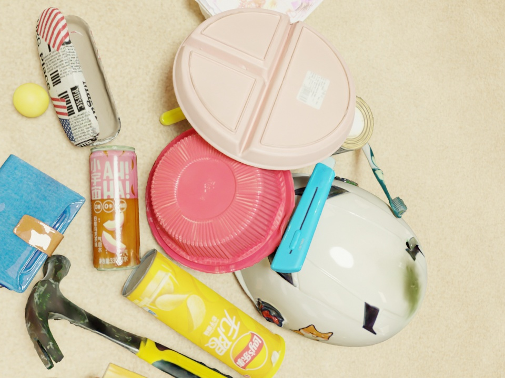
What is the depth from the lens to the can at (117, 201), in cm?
58.6
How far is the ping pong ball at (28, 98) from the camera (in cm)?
57.0
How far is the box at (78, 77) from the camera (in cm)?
56.6
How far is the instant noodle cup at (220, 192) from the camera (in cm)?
57.5
